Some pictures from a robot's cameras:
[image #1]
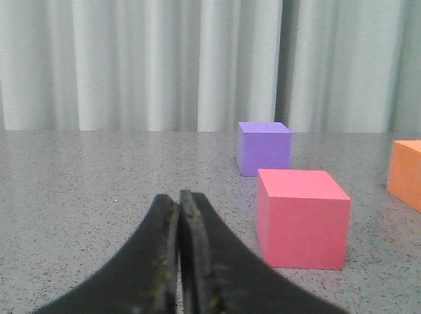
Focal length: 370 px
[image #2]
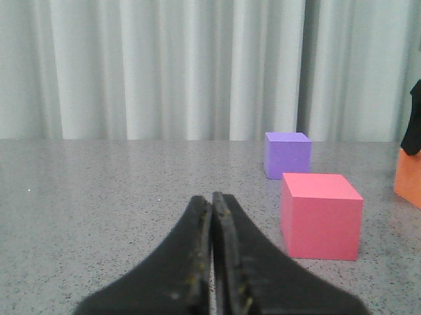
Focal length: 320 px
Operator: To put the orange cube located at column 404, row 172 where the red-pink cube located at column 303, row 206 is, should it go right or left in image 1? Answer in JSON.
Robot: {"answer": "left"}
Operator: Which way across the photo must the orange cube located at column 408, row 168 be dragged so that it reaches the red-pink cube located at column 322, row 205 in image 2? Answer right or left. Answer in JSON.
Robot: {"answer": "left"}
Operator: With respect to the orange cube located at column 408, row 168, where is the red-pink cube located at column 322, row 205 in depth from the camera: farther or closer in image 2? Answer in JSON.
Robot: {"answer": "closer"}
